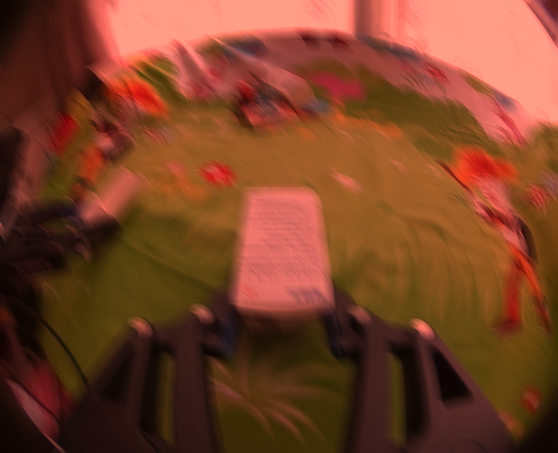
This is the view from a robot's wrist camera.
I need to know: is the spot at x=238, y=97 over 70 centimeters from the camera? No
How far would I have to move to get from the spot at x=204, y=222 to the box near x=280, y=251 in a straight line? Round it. 9 centimeters
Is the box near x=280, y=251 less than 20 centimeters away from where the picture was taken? Yes
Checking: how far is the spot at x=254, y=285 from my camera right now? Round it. 8 centimeters
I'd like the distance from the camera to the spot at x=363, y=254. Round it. 14 centimeters
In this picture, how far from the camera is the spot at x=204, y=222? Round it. 16 centimeters
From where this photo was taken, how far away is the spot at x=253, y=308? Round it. 8 centimeters
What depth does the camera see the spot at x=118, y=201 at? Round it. 15 centimeters
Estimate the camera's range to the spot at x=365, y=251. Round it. 14 centimeters
